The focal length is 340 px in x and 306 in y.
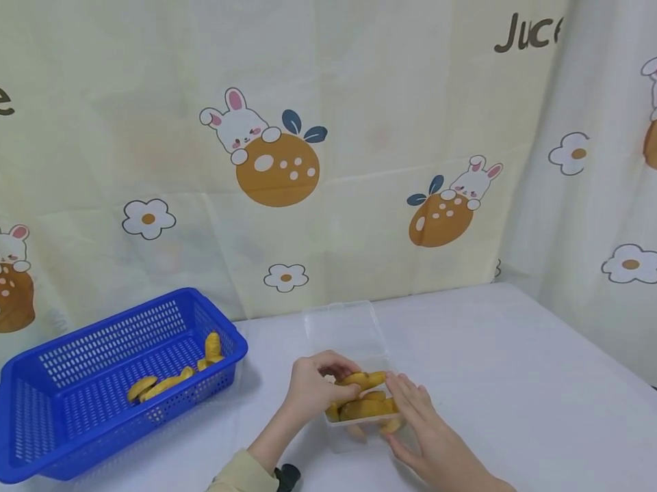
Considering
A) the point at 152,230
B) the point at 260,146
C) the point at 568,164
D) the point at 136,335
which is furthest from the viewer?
the point at 568,164

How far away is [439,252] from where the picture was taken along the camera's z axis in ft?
2.434

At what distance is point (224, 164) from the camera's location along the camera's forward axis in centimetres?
51.2

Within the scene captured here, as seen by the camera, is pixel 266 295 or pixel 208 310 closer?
pixel 208 310

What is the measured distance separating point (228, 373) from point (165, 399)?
106mm

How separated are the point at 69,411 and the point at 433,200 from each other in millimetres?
769

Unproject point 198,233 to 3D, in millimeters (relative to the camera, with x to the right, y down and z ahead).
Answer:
(-239, -26, 595)

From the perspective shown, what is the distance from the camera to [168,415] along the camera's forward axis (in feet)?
1.634

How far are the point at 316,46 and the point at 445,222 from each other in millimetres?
421

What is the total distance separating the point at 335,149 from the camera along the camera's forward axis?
0.539 m

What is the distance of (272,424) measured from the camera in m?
0.405

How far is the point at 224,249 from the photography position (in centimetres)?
61.7

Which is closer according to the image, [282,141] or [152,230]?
[282,141]

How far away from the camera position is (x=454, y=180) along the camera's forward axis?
645mm

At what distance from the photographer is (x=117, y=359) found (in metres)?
0.620

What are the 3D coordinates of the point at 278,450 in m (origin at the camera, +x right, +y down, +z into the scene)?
(-0.059, 0.269, 0.392)

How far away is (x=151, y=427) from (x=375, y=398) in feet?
1.131

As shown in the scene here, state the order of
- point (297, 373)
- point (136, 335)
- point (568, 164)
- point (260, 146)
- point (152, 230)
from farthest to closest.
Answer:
point (568, 164), point (136, 335), point (152, 230), point (260, 146), point (297, 373)

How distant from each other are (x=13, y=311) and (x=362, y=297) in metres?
0.666

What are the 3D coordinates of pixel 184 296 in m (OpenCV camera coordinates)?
(-0.309, 0.121, 0.687)

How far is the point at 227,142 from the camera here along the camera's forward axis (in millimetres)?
492

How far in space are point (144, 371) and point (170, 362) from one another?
4.7 centimetres

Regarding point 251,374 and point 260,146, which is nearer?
point 260,146
